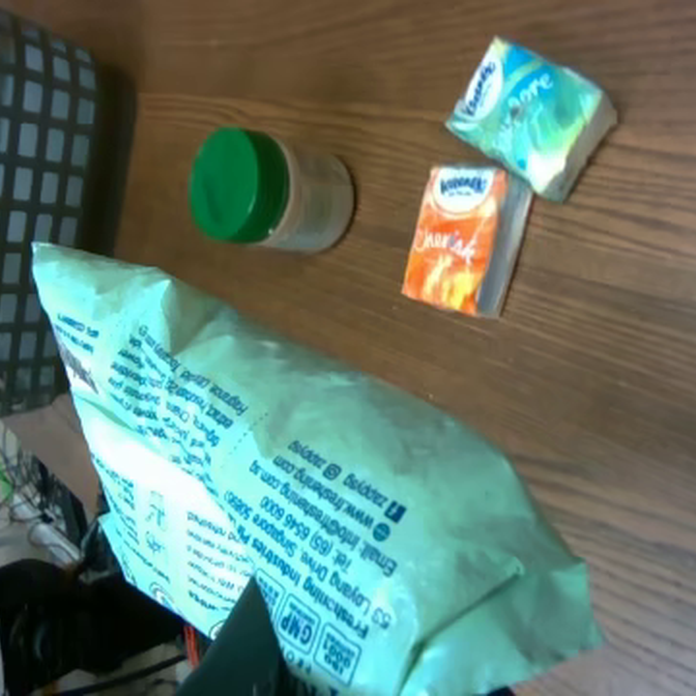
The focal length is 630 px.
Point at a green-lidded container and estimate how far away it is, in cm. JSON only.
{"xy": [269, 186], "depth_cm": 35.0}
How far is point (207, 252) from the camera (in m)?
0.517
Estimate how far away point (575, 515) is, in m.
0.317
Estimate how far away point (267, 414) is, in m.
0.081
